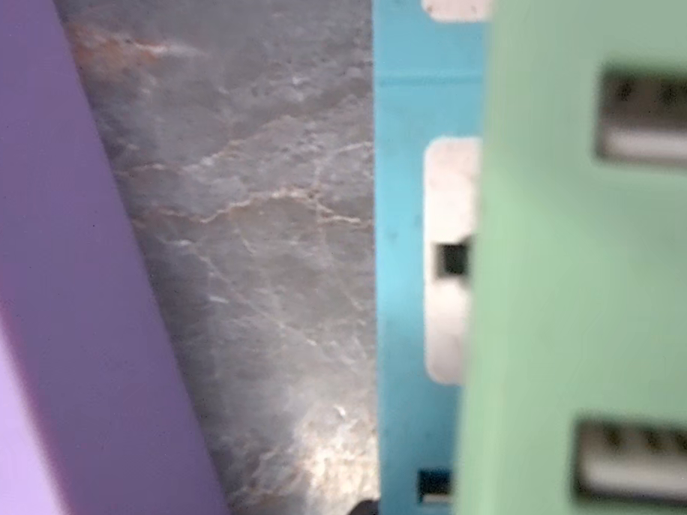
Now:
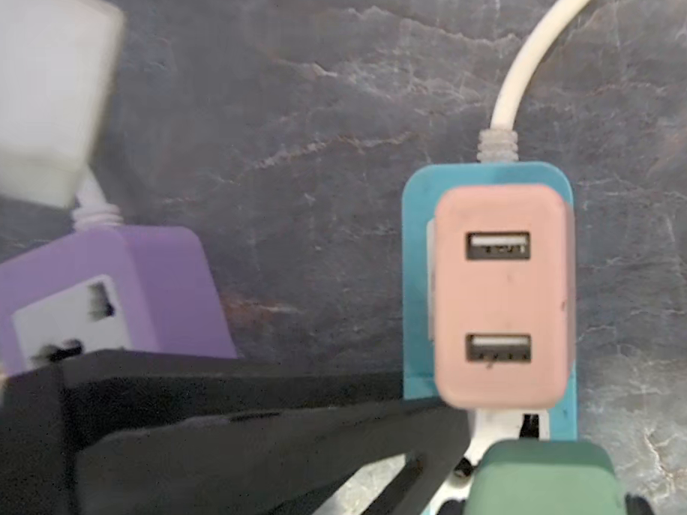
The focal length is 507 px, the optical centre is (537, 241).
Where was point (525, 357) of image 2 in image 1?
moved
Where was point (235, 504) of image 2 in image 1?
moved
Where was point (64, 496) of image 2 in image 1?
moved
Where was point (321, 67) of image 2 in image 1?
out of view
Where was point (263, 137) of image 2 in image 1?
out of view
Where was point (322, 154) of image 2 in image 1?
out of view
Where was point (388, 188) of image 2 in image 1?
out of view
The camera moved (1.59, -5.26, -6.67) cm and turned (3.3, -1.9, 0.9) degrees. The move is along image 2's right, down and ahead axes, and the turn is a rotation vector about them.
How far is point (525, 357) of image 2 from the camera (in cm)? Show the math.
Match in image 1: it moved, so can't triangulate
Depth: about 9.6 cm
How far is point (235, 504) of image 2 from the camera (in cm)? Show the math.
Match in image 1: it moved, so can't triangulate
Depth: about 8.6 cm
